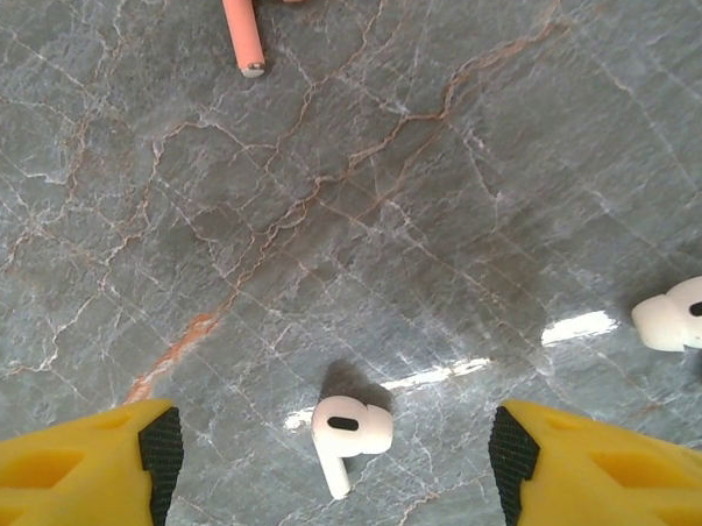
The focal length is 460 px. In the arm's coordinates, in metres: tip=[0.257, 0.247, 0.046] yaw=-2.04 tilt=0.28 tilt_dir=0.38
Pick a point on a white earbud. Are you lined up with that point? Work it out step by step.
White earbud: at (348, 433)
Going straight down, the gripper lands at: (360, 349)
Offset right in the image ≈ 0.000 m
Offset up in the image ≈ -0.017 m
Image right, in the arm's axes = (cos(yaw), sin(yaw)) = (cos(-2.04), sin(-2.04)) = (-0.452, -0.892)
Image up, in the arm's axes = (-sin(yaw), cos(yaw)) = (0.892, -0.452)
Move = offset right · image right + offset up · image up = 0.000 · (-0.452, -0.892) + (-0.017) · (0.892, -0.452) = (-0.015, 0.008) m
Target = tip + move = (0.257, 0.247) + (-0.015, 0.008) = (0.242, 0.255) m
Length of the move = √((-0.015)² + 0.008²) = 0.017 m
Lined up (within 0.02 m)? 0.017 < 0.02, so yes
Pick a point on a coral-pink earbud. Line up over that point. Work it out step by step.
Coral-pink earbud: at (241, 20)
Going straight down, the gripper lands at: (360, 349)
Offset right in the image ≈ -0.028 m
Offset up in the image ≈ 0.081 m
Image right, in the arm's axes = (cos(yaw), sin(yaw)) = (cos(-2.04), sin(-2.04)) = (-0.452, -0.892)
Image up, in the arm's axes = (-sin(yaw), cos(yaw)) = (0.892, -0.452)
Move = offset right · image right + offset up · image up = -0.028 · (-0.452, -0.892) + 0.081 · (0.892, -0.452) = (0.085, -0.012) m
Target = tip + move = (0.257, 0.247) + (0.085, -0.012) = (0.342, 0.235) m
Length of the move = √(0.085² + (-0.012)²) = 0.086 m
Lined up already (within 0.02 m)? 0.086 ≥ 0.02, so no
